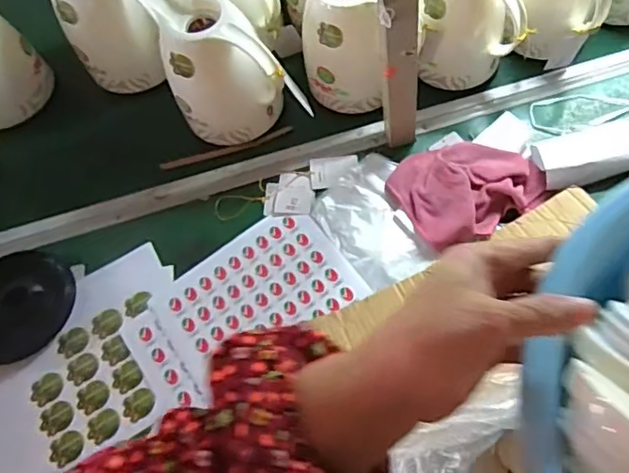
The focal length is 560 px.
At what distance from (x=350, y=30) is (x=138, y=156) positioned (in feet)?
1.59

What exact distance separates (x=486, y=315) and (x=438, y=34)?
0.61m

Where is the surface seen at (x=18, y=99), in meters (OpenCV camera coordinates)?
(-0.447, -0.215, 0.916)

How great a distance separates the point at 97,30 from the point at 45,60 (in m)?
0.15

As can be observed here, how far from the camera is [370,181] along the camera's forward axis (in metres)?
0.82

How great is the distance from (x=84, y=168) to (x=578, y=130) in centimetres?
82.3

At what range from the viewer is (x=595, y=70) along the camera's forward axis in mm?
872

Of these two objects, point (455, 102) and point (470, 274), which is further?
point (455, 102)

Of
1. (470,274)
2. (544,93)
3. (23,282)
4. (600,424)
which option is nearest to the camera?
(600,424)

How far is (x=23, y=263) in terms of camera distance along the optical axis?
0.81m

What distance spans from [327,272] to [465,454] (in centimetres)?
31.5

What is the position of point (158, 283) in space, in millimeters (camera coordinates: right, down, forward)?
(-204, 59, 805)

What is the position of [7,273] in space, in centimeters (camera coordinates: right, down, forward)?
(-38.7, 4.2, 79.7)

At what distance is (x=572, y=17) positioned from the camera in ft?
2.71

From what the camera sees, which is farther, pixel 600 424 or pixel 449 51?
pixel 449 51

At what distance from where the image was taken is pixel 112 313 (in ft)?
2.59

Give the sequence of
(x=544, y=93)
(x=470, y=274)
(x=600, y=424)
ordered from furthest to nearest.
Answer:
(x=544, y=93) → (x=470, y=274) → (x=600, y=424)

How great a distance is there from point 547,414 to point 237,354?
0.17 meters

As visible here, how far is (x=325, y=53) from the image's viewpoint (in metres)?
0.79

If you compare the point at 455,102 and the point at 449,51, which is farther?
the point at 455,102

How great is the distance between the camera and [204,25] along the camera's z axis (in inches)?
30.08

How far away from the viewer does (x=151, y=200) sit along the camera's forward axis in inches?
33.97

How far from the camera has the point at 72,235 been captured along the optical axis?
84.3 centimetres
